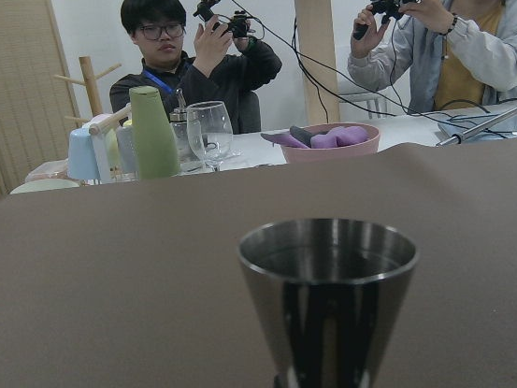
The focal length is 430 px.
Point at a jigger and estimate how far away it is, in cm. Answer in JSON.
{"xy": [333, 303], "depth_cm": 15.6}
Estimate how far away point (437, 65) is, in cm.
144.8
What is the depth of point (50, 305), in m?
0.37
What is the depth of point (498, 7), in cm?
136.8
